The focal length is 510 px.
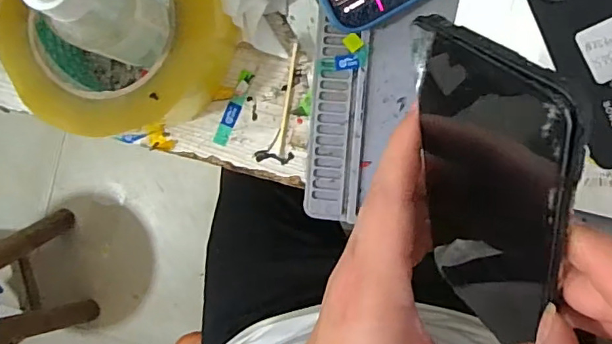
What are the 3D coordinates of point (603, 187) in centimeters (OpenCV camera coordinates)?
(16.1, 0.8, 27.3)

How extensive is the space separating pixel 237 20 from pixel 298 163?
3.56 inches

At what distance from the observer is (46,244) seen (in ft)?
3.50

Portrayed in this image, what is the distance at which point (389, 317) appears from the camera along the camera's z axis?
0.688 feet

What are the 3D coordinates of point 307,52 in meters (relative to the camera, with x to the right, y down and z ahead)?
(0.002, -0.072, 0.302)

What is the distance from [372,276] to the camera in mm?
212

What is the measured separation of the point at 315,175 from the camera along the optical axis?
305 millimetres

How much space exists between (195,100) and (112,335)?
969mm

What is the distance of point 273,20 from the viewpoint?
0.30 meters

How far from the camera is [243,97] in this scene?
0.31 metres

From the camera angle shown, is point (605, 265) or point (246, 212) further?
point (246, 212)

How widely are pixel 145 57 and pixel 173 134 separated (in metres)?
0.06

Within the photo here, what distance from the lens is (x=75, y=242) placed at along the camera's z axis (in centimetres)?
110.2

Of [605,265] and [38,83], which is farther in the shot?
[38,83]

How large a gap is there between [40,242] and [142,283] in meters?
0.22

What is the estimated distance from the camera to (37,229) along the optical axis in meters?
1.04

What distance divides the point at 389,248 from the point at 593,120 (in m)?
0.14

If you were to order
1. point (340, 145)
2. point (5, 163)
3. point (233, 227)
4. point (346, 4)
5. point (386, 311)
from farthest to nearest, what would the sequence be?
point (5, 163) → point (233, 227) → point (340, 145) → point (346, 4) → point (386, 311)

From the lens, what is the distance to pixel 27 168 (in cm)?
121.4

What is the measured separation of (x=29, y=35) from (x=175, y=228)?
888mm

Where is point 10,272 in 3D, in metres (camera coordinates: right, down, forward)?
(-0.608, 0.204, 1.097)

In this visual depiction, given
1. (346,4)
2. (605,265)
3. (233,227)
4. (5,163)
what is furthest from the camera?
(5,163)

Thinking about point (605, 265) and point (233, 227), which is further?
point (233, 227)
